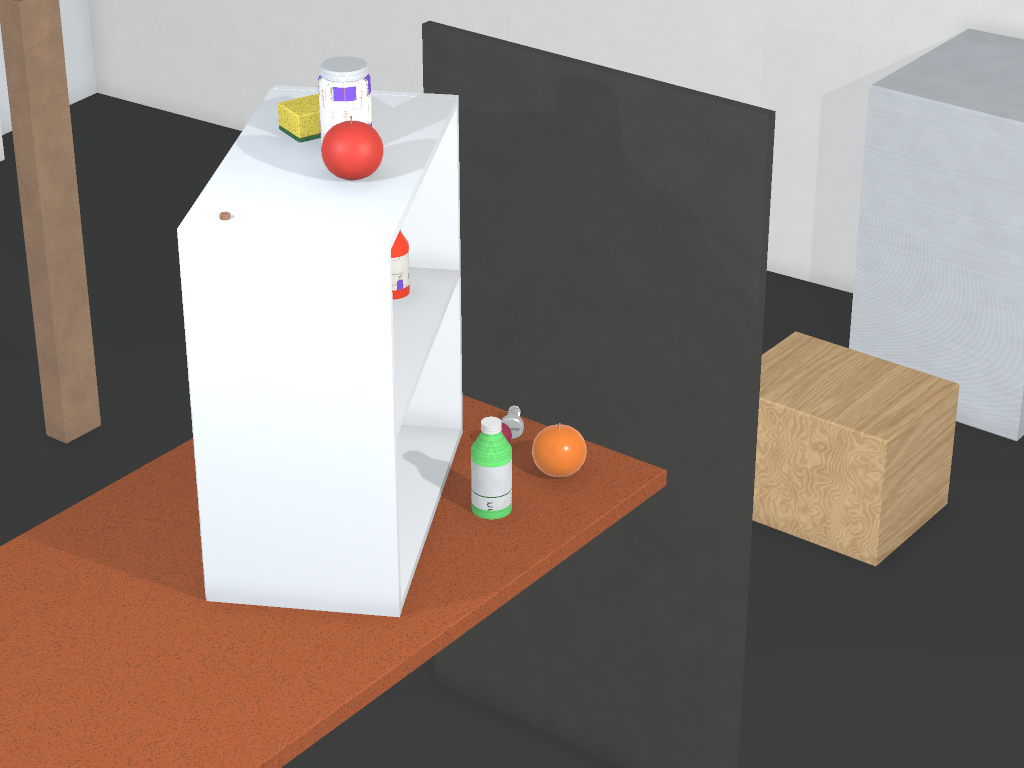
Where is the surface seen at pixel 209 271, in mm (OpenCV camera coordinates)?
(-392, -146, 2979)

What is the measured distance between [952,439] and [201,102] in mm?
2945

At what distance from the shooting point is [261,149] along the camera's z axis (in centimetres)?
319.8

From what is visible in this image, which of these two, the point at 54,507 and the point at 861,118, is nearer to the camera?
the point at 54,507

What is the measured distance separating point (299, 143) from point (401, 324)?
12.21 inches

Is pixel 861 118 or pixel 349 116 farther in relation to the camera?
pixel 861 118

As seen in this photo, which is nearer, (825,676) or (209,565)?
(209,565)

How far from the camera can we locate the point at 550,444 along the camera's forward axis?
11.432 feet

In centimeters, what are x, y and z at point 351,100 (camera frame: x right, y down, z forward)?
(-21.9, -38.7, 313.7)

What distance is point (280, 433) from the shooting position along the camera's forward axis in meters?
3.080

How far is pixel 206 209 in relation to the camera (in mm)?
3019

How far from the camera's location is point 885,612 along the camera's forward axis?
4.663 meters

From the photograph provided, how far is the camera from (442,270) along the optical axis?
349.8cm

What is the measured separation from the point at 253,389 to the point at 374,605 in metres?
0.363

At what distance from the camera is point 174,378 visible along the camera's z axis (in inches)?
218.41

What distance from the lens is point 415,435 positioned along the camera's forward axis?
361.4 centimetres

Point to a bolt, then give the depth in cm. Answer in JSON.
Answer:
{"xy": [514, 421], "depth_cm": 361.3}

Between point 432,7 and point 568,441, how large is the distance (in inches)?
121.39
